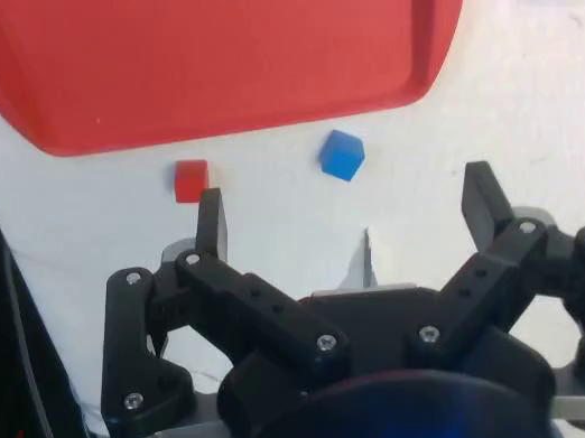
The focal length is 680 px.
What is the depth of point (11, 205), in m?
0.692
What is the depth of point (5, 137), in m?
0.632
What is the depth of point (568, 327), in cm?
80.5
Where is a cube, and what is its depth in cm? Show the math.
Pixel: (192, 173)
Edge pixels: (191, 160), (191, 202)
Size in the image = 202 - 160 = 42 px
Physical size ≈ 3.9 cm
Distance = focal length * physical size / size in the image = 680 * 3.9 / 42 = 63.1 cm
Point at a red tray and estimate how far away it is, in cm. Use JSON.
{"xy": [94, 75], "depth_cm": 58.3}
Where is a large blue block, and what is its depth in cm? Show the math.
Pixel: (341, 157)
Edge pixels: (332, 174), (352, 135)
Size in the image = sqrt((352 - 332)^2 + (174 - 135)^2) = 44 px
Physical size ≈ 3.9 cm
Distance = focal length * physical size / size in the image = 680 * 3.9 / 44 = 60.3 cm
